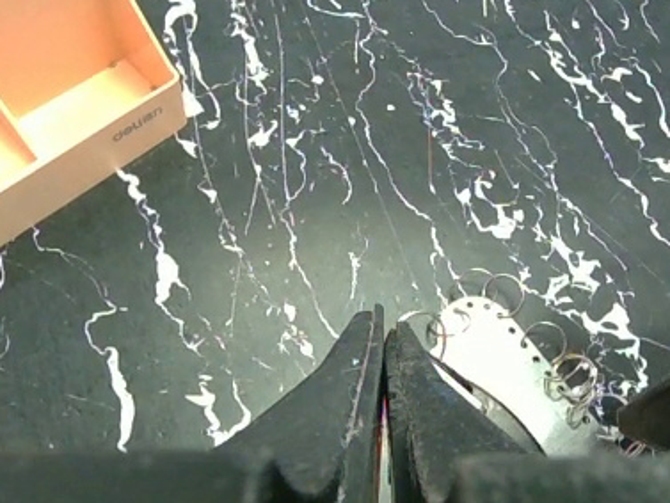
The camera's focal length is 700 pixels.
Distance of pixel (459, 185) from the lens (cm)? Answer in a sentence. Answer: Pixel (459, 185) has a depth from the camera of 41.1 cm.
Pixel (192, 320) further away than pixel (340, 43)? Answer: No
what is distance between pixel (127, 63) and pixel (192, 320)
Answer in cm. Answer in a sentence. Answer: The segment joining pixel (127, 63) and pixel (192, 320) has a length of 16.7 cm.
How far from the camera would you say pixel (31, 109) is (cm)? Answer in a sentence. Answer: The camera sees pixel (31, 109) at a depth of 40.8 cm.
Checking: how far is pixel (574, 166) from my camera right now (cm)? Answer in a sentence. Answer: Measured from the camera, pixel (574, 166) is 42.2 cm away.
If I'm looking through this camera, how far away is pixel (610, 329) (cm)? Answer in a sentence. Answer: Relative to the camera, pixel (610, 329) sits at a depth of 37.9 cm.
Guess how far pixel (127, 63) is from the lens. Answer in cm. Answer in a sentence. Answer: The estimated depth of pixel (127, 63) from the camera is 42.6 cm.
